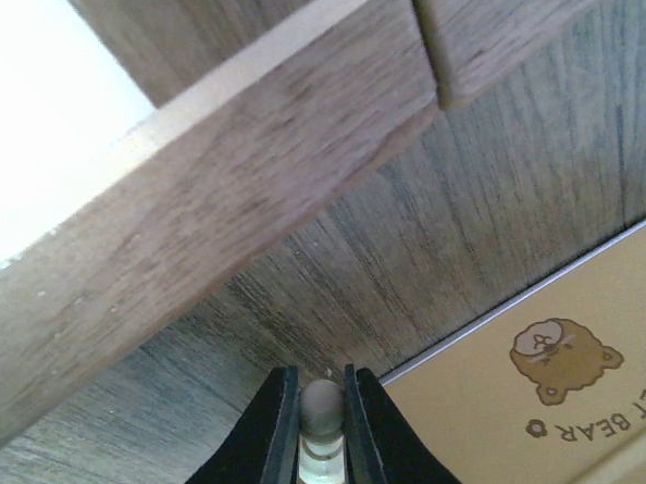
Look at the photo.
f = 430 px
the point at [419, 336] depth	5 in.
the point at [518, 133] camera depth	4 in.
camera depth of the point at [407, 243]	4 in.
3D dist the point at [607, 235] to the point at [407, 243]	3 in.
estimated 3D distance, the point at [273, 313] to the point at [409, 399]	2 in.
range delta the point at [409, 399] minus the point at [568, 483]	1 in.
